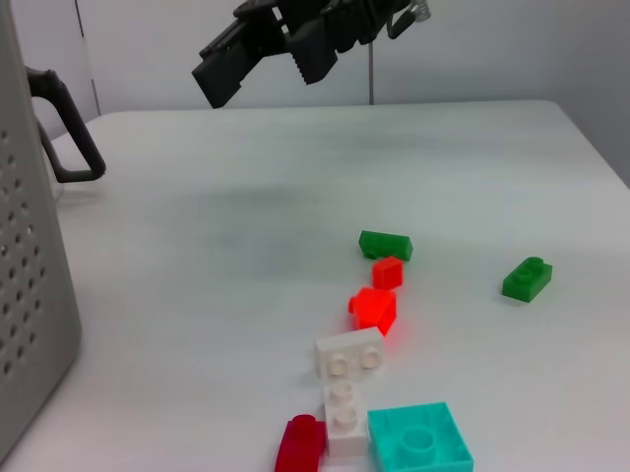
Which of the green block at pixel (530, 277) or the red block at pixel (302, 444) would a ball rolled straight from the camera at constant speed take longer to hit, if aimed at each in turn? The green block
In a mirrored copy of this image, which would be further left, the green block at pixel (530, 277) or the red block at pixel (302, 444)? The green block
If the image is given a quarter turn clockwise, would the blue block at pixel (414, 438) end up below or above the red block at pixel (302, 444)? Below
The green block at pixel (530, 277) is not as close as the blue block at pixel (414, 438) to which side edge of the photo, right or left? Left
